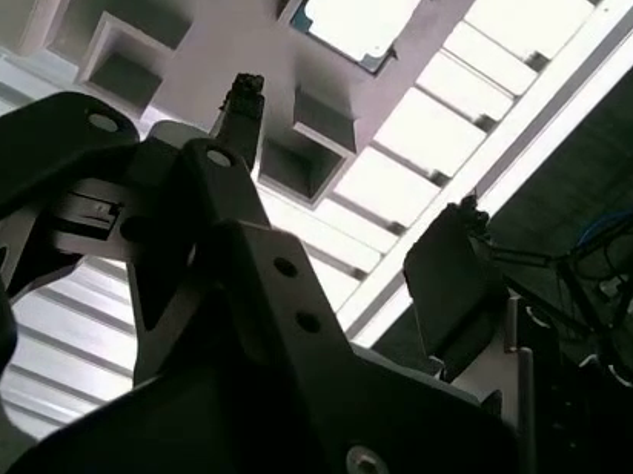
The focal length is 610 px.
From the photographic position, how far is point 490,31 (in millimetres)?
297

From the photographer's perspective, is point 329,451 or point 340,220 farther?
point 340,220

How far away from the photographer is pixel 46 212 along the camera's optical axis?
96mm

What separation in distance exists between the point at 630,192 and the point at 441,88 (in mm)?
1176

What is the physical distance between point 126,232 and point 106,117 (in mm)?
21

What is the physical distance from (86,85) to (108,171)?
0.605 feet

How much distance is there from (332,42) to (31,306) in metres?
0.265

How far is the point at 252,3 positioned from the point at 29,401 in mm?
338

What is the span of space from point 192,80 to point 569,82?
7.56 inches

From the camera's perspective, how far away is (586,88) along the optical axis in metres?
0.312

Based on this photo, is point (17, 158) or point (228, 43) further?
point (228, 43)

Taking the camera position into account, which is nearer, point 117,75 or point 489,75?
point 117,75

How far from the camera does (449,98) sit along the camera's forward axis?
12.49 inches

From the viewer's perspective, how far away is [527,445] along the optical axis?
0.081m

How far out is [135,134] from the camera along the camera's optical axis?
0.108 m

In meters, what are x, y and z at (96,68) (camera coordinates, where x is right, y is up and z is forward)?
(-0.098, 0.075, 0.266)

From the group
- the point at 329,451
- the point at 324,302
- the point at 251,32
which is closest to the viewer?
the point at 329,451

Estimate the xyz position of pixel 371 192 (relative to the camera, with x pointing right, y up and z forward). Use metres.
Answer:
(0.031, 0.026, 0.350)

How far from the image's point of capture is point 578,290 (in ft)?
3.917

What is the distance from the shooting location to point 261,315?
0.259ft

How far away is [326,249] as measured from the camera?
0.372 meters

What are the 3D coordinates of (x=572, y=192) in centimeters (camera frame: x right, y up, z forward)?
(55.1, 9.6, 131.8)

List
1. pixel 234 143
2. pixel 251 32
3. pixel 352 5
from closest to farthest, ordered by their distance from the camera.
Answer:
1. pixel 234 143
2. pixel 352 5
3. pixel 251 32
